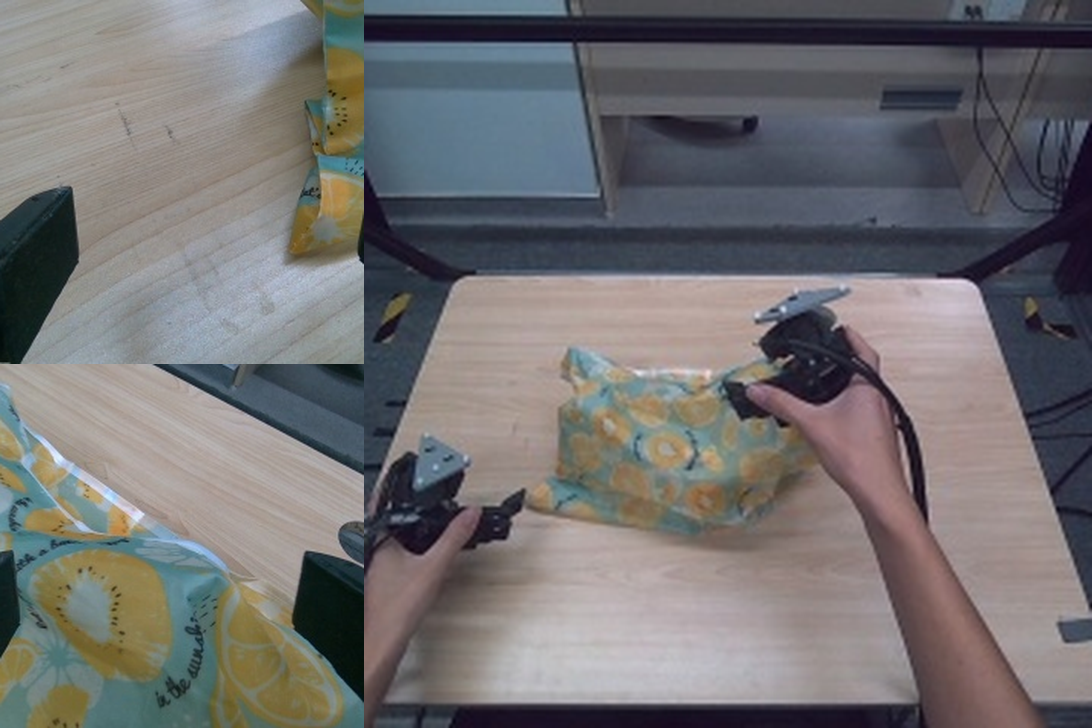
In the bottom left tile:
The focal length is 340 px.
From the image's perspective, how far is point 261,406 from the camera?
4.503 feet

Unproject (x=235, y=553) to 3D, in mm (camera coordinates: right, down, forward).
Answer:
(46, 7, 310)

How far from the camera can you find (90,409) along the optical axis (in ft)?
1.219

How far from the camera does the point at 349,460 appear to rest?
1.287 metres

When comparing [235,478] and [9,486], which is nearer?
[9,486]

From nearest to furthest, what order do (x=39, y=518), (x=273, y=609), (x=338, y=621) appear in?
(x=338, y=621), (x=39, y=518), (x=273, y=609)

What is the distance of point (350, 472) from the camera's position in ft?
1.275

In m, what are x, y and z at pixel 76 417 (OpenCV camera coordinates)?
(-0.119, -0.146, 0.362)

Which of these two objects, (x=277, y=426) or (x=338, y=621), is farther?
(x=277, y=426)

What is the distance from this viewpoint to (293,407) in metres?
1.397

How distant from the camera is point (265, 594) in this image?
295 mm

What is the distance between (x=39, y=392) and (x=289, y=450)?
0.969 feet

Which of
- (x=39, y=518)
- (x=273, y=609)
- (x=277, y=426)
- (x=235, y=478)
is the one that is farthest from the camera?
(x=277, y=426)

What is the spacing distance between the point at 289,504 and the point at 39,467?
24.6 centimetres

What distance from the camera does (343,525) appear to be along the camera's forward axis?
0.349m

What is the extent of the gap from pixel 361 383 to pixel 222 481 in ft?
4.991

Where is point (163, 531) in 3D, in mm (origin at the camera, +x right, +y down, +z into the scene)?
(-18, -13, 306)

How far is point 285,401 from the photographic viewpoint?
4.618ft

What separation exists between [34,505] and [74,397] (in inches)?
7.55

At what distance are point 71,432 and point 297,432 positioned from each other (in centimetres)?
114.8

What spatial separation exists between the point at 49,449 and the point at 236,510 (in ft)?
0.648

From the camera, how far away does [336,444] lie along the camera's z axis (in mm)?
1323
